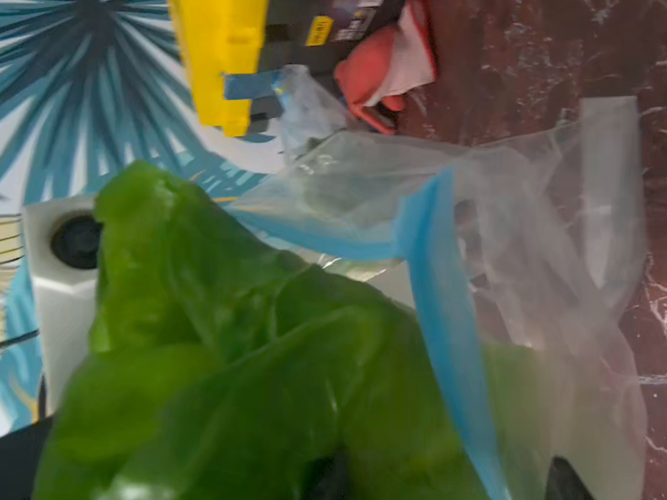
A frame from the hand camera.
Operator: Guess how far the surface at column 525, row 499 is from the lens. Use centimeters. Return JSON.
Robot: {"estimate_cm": 9.1}
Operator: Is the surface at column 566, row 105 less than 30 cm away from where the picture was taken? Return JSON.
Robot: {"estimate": true}
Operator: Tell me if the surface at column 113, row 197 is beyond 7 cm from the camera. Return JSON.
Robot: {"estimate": true}
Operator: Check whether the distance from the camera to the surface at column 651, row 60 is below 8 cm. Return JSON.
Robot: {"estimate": false}
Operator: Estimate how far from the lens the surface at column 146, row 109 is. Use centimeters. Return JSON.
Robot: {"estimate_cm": 65.4}
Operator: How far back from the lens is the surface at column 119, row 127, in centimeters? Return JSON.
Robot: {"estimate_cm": 64.8}
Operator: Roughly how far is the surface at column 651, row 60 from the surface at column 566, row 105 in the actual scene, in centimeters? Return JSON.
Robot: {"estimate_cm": 6.0}
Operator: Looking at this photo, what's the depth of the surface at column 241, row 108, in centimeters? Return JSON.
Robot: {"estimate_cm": 52.2}
